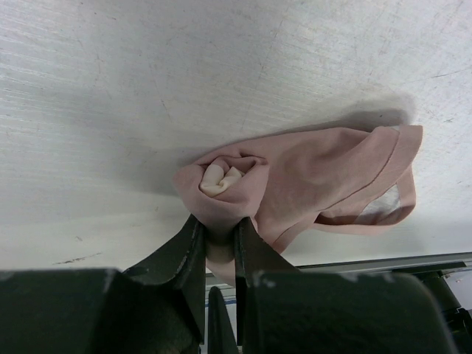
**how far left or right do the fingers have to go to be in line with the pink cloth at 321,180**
That's 4.7 centimeters to the right.

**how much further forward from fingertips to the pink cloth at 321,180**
Approx. 0.7 centimeters.

